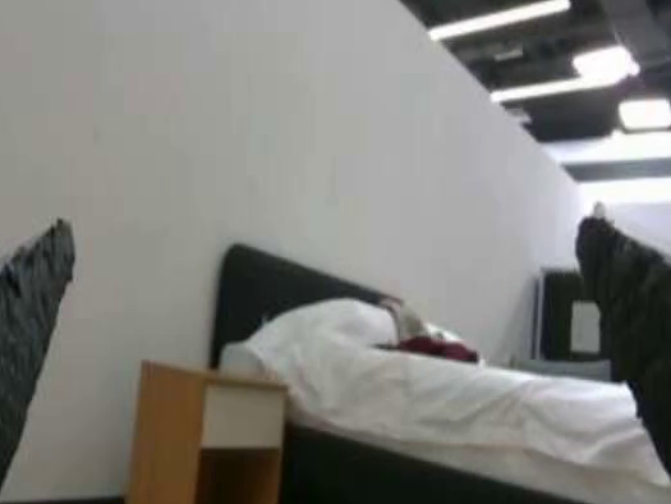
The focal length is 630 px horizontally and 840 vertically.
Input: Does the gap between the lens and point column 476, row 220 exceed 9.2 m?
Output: no
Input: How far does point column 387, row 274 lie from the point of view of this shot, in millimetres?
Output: The distance from the camera to point column 387, row 274 is 3422 mm.
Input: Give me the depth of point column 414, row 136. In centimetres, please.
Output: Point column 414, row 136 lies at roughly 362.2 cm from the camera.
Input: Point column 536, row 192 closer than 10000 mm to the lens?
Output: yes
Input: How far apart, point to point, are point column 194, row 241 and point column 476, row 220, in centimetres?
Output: distance from point column 194, row 241 to point column 476, row 220 is roughly 234.0 cm
